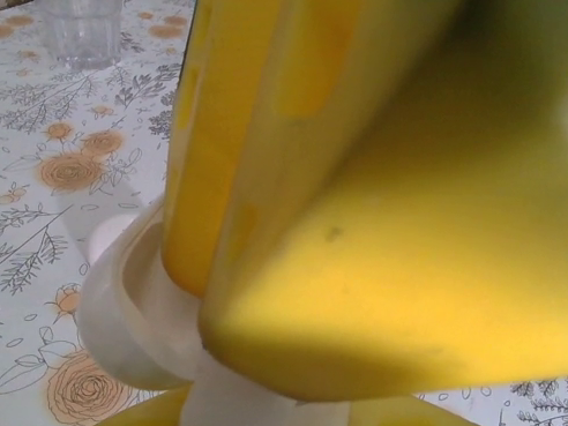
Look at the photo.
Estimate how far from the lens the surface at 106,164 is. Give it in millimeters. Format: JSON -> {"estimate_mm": 336}
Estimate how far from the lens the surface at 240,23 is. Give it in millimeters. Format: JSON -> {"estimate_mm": 59}
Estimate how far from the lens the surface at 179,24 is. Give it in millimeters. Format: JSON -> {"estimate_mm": 564}
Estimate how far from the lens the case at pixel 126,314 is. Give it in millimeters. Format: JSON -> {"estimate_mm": 50}
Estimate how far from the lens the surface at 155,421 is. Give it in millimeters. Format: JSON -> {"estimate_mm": 63}
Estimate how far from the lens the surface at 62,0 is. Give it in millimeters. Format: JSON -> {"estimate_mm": 398}
